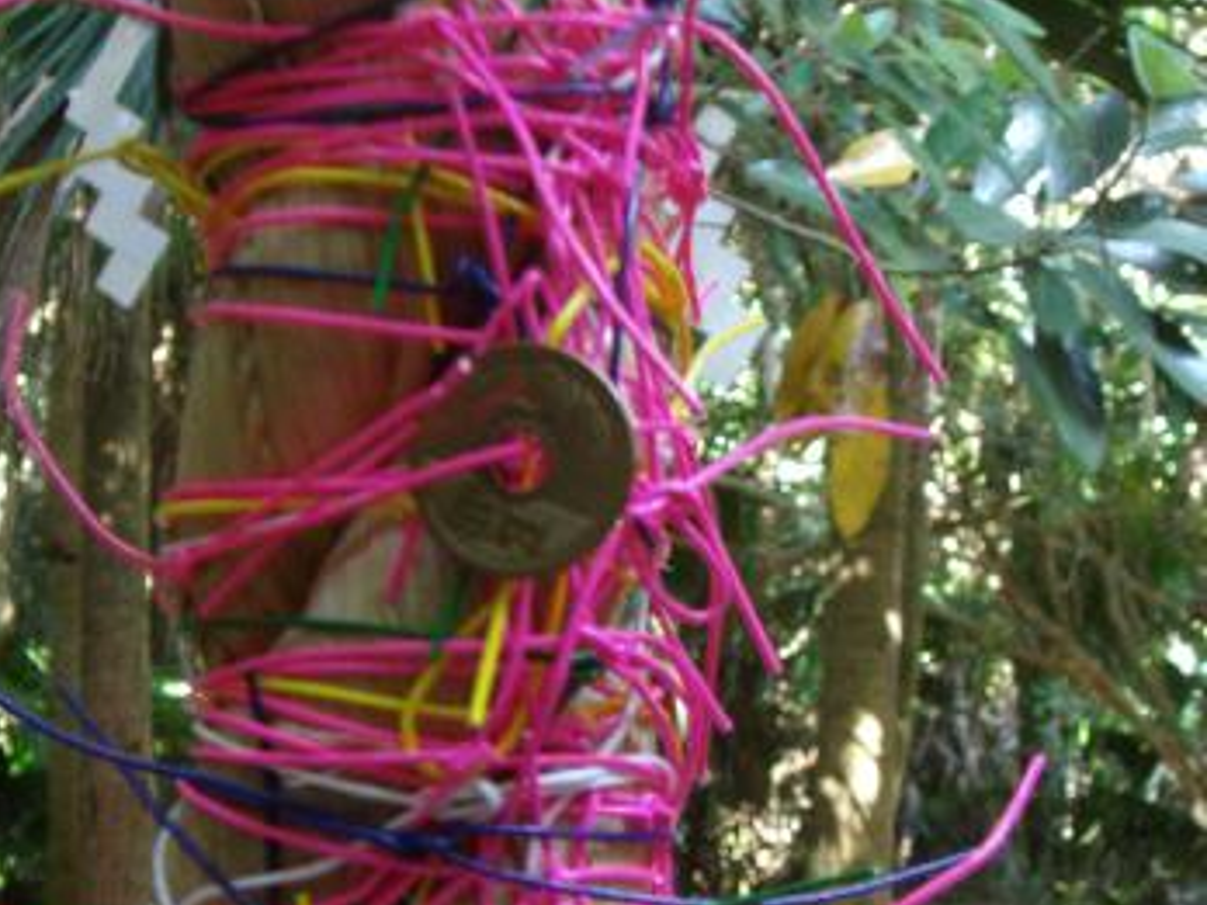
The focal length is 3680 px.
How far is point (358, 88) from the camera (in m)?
1.038
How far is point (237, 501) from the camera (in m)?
1.044
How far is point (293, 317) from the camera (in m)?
1.025
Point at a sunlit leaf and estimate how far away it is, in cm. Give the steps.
Position in the image: (813, 362)
Opposite edges: (795, 414), (834, 292)
Size in the image = √((834 − 795)² + (414 − 292)²) = 128 px
True size ≈ 4.7 cm
Depth = focal length × true size / size in the image = 3680 × 4.7 / 128 = 135.1 cm
